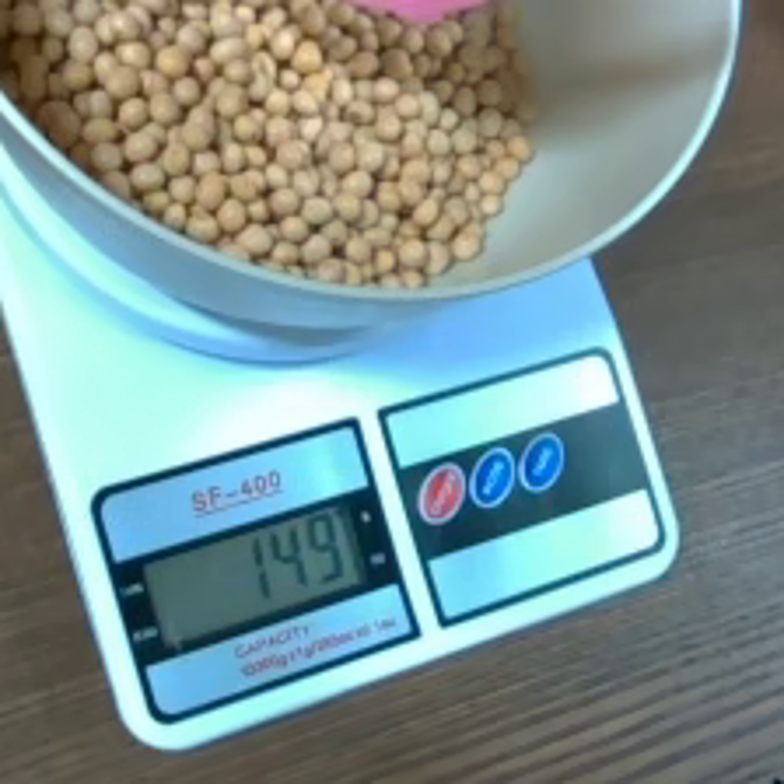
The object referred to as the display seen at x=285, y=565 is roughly 2.0 inches long.
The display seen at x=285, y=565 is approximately 0.8 inches in width.
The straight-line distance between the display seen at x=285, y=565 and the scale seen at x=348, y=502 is 0.8 inches.
